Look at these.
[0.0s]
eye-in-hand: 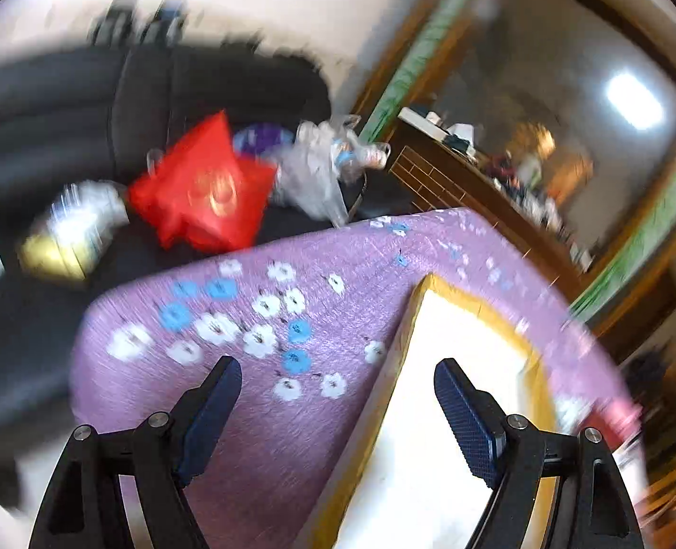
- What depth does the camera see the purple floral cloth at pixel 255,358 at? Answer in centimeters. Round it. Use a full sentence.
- In this image, the depth of the purple floral cloth at pixel 255,358 is roughly 17 centimeters.
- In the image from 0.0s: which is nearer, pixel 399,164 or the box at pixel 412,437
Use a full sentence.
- From the camera's viewpoint, the closer of pixel 399,164 and the box at pixel 412,437 is the box at pixel 412,437.
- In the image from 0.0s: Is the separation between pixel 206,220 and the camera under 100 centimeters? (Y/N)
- Y
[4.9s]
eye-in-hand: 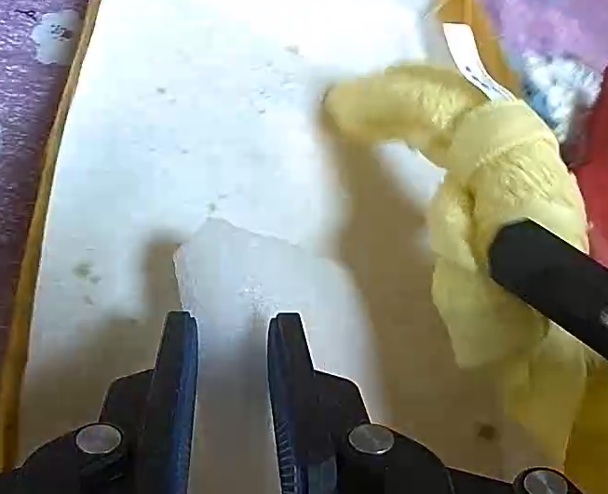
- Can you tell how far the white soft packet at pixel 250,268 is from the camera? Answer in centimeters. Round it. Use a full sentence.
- From the lens, the white soft packet at pixel 250,268 is about 15 centimeters away.
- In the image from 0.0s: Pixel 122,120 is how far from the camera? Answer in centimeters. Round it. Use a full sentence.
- In camera coordinates, pixel 122,120 has a depth of 57 centimeters.
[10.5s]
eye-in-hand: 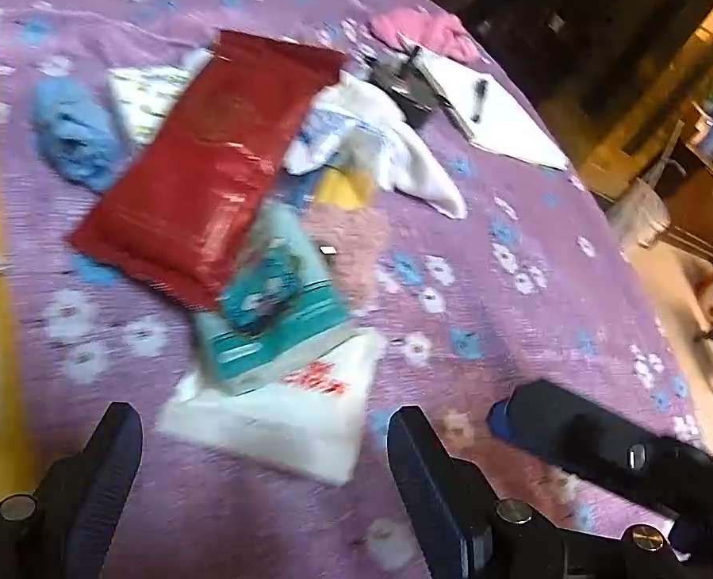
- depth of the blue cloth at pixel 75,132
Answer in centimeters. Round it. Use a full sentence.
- Looking through the camera, the blue cloth at pixel 75,132 is about 19 centimeters away.
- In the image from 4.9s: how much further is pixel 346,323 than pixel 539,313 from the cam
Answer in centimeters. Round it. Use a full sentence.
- Subtracting the depth of pixel 539,313 from that of pixel 346,323 gives 4 centimeters.
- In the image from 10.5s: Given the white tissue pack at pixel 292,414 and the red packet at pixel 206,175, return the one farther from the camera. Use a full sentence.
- Of the white tissue pack at pixel 292,414 and the red packet at pixel 206,175, the more distant from the viewpoint is the red packet.
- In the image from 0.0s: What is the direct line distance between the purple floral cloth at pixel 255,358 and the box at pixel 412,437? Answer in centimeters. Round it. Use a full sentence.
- From the purple floral cloth at pixel 255,358 to the box at pixel 412,437 it is 12 centimeters.
